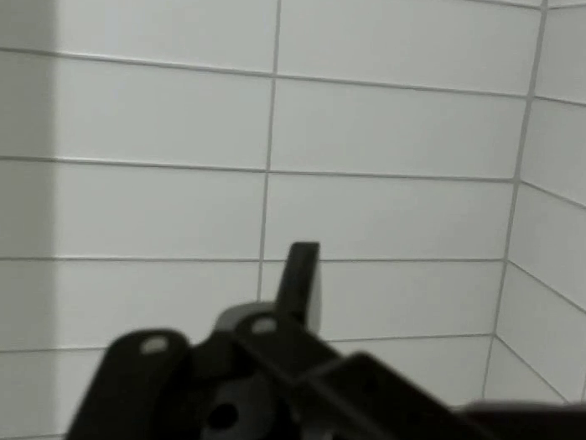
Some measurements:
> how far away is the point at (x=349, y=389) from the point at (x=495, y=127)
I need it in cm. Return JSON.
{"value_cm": 44.8}
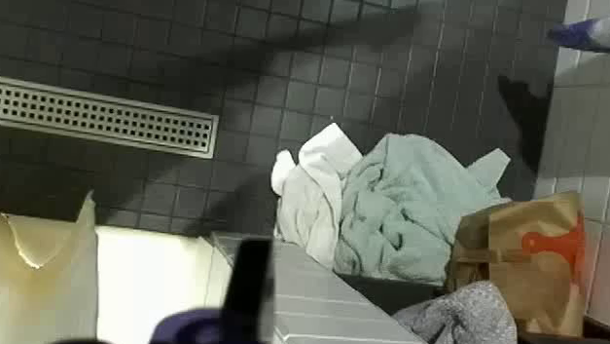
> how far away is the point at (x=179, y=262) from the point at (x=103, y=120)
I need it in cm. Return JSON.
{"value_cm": 25.8}
